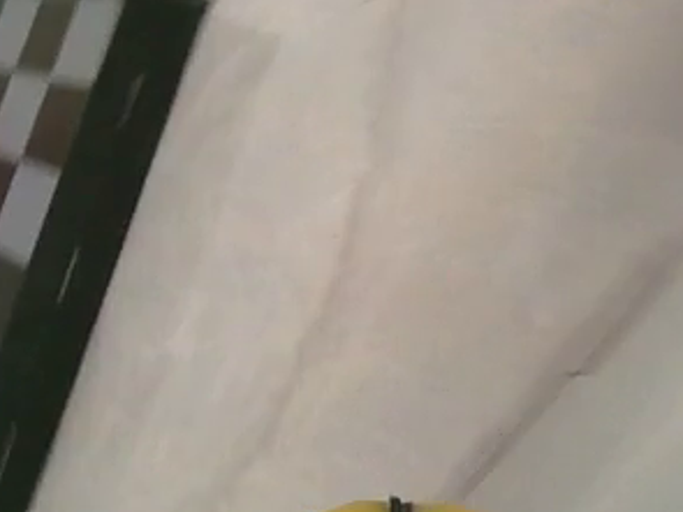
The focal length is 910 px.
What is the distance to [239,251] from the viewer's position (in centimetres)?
35.8

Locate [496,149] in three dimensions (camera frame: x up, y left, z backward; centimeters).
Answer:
(3.4, -4.9, -28.3)

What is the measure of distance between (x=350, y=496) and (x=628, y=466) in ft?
0.31

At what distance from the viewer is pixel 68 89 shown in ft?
1.32

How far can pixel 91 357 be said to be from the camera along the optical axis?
410 mm

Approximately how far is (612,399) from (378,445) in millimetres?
81

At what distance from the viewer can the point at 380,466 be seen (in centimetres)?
28.4

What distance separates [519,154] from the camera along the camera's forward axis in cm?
27.6

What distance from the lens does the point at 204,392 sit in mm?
351

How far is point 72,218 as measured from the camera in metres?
0.39

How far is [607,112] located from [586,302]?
0.06 meters

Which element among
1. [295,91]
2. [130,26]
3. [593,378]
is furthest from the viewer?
[130,26]

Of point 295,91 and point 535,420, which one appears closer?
point 535,420

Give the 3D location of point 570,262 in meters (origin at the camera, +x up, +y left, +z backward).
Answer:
(-0.002, -0.065, -0.255)

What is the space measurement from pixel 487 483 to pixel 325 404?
0.230 ft

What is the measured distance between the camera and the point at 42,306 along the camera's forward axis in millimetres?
393

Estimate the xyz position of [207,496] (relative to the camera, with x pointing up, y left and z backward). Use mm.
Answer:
(-87, 48, -336)

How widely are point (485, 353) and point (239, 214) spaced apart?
13.4 cm

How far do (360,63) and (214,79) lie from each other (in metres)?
0.09

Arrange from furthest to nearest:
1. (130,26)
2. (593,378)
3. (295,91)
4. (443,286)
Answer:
(130,26) > (295,91) > (443,286) > (593,378)

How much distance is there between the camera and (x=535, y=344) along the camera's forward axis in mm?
257

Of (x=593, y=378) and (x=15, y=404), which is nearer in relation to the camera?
(x=593, y=378)

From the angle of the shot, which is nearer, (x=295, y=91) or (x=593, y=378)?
(x=593, y=378)
